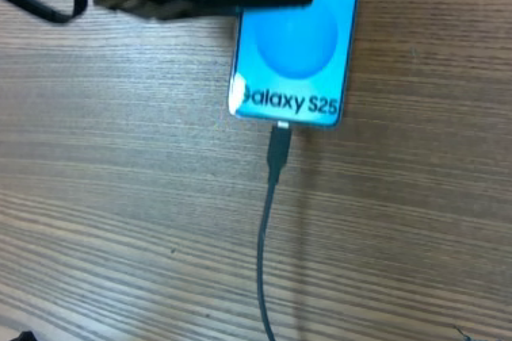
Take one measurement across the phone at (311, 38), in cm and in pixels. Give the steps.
Actual size ≈ 6.6 cm
Opposite edges: (240, 29), (350, 44)
Apparent size = sqrt((350 - 240)^2 + (44 - 29)^2) = 111 px
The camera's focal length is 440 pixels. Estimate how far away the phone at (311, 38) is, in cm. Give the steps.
Distance from the camera = focal length * actual size / apparent size = 440 * 6.6 / 111 = 26.2 cm
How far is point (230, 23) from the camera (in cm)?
29.5
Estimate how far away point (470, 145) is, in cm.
25.1
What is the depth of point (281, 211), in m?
0.296
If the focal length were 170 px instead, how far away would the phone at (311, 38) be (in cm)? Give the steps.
Distance from the camera = focal length * actual size / apparent size = 170 * 6.6 / 111 = 10.1 cm
